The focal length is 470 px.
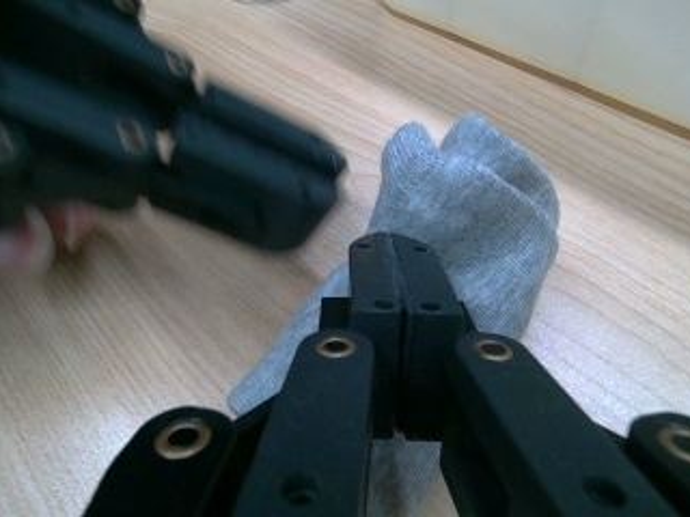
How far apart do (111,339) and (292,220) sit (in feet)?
0.236

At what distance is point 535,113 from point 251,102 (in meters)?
0.108

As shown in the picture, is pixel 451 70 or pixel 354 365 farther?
pixel 451 70

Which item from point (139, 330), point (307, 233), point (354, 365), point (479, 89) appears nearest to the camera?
point (354, 365)

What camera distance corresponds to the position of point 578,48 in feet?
0.521

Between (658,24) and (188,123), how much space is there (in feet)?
0.448

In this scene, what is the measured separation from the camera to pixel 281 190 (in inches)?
4.00

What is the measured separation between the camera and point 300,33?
0.216m

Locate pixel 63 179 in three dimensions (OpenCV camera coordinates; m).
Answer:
(-0.050, -0.014, 0.084)

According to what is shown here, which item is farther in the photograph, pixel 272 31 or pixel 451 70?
pixel 272 31

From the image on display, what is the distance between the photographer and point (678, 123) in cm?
15.3

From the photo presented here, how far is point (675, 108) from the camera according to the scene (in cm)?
14.9

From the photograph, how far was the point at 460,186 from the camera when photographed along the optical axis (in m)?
0.084

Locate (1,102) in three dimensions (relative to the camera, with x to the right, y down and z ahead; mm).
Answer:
(-58, -26, 78)

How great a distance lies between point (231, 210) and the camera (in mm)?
103

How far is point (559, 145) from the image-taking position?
160mm

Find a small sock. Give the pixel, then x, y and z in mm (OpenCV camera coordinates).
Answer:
(479, 203), at (24, -10, 85)

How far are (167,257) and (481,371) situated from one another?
118 millimetres
